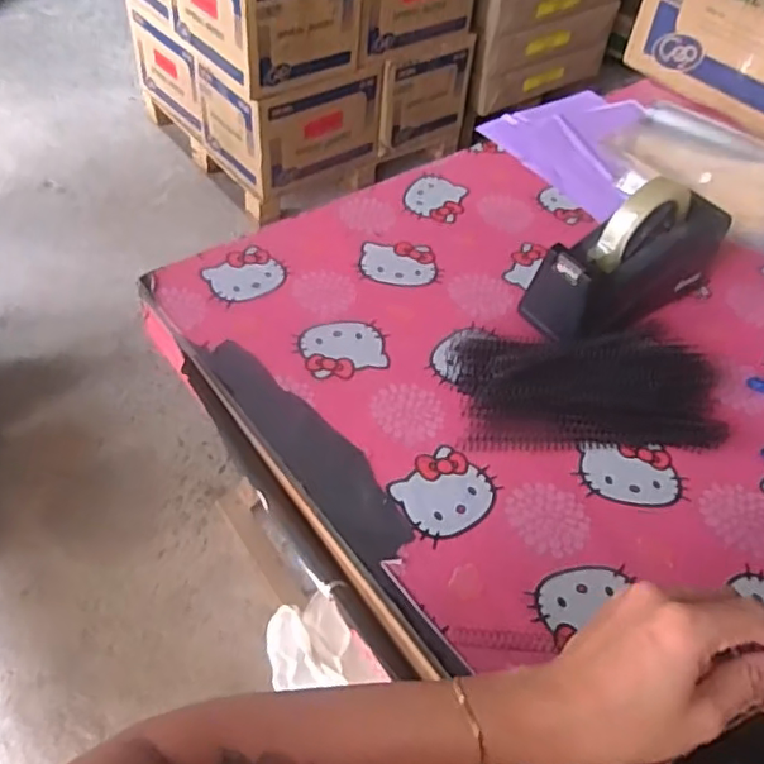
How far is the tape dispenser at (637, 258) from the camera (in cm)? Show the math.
Opposite edges: (533, 326), (714, 203)
Real size ≈ 21.0 cm
Apparent size = √((714 − 533)² + (326 − 203)²) = 219 px
Focal length ≈ 730 px
Distance from the camera = focal length × real size / apparent size = 730 × 21.0 / 219 = 70.0 cm
